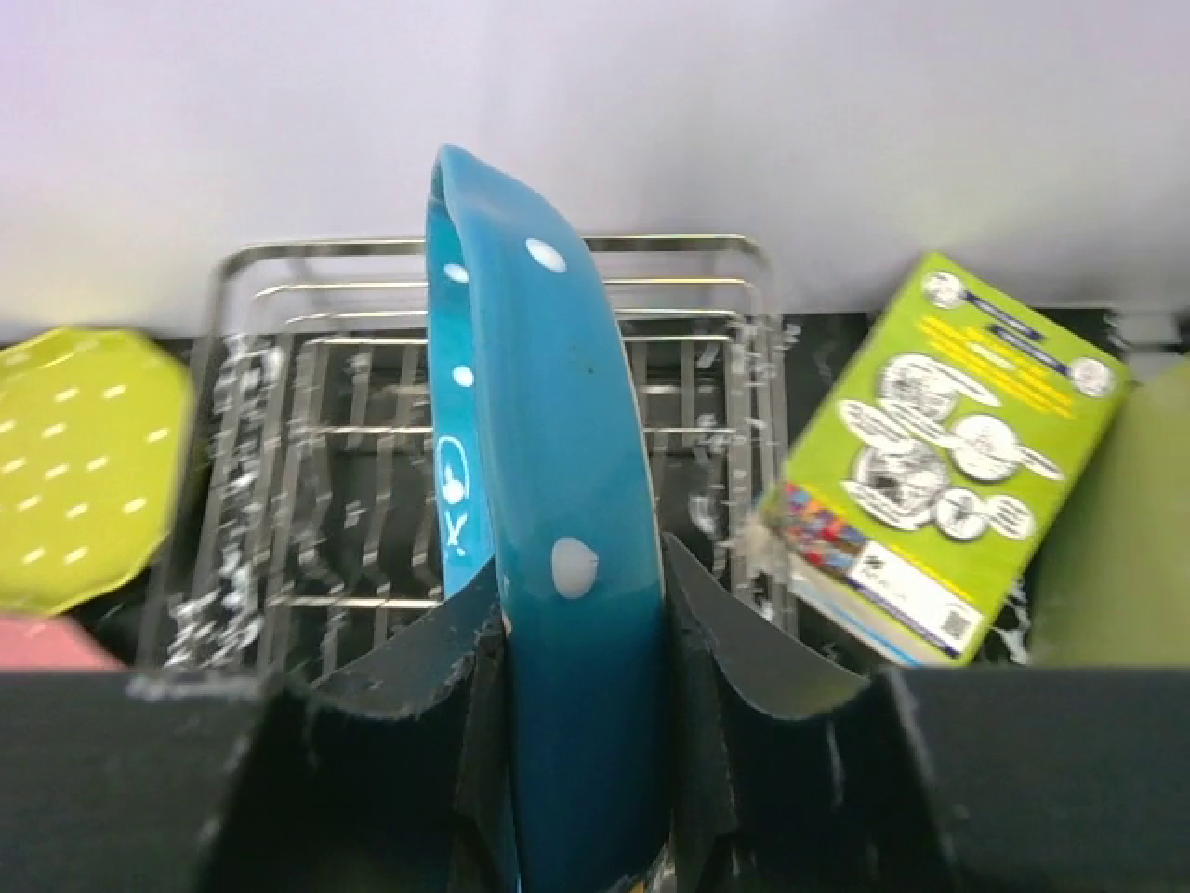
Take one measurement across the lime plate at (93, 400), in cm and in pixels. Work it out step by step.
Physical span ≈ 18.1 cm
Edges: (95, 332), (95, 596)
Apparent span = 596 - 332 = 264 px
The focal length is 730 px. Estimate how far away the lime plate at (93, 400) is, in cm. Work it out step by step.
Distance from the camera = focal length · physical span / apparent span = 730 · 18.1 / 264 = 50.0 cm
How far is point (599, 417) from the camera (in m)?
0.109
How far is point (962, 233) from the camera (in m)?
0.402
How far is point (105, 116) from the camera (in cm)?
30.4
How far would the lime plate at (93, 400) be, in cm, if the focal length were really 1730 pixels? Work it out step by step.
Distance from the camera = focal length · physical span / apparent span = 1730 · 18.1 / 264 = 118.6 cm
